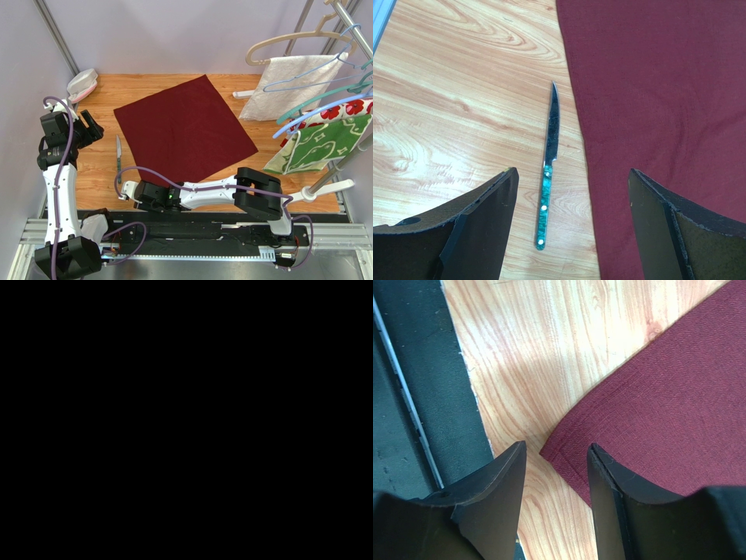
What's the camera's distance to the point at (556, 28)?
14.8 in
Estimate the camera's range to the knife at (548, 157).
14.1 in
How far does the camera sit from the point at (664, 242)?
3.4 in
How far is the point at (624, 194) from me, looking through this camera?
15.4 in
